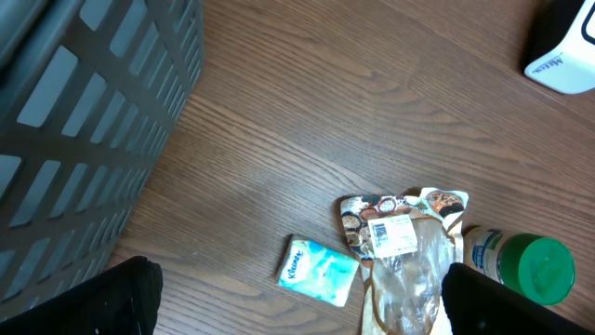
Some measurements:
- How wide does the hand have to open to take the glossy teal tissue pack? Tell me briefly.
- Just about 0.051 metres.
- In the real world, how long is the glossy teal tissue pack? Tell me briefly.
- I'd put the glossy teal tissue pack at 0.075 metres.
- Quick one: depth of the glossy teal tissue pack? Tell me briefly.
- 0.309 metres from the camera.
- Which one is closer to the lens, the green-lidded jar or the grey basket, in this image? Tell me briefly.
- The grey basket is closest.
